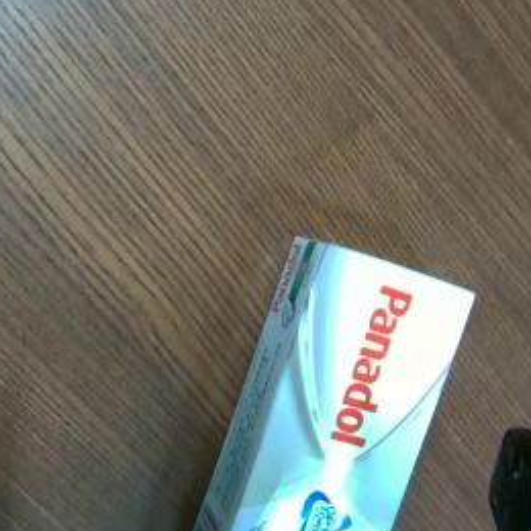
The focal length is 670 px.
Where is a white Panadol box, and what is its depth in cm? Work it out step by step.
Location: (366, 317)
Opposite edges: (237, 409), (411, 469)
Size in the image = sqrt((411 - 237)^2 + (469 - 409)^2) = 184 px
Real size: about 5.4 cm
Distance from the camera = focal length * real size / size in the image = 670 * 5.4 / 184 = 19.7 cm
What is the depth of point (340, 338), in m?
0.189
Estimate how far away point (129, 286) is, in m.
0.201
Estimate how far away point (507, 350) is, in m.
0.227
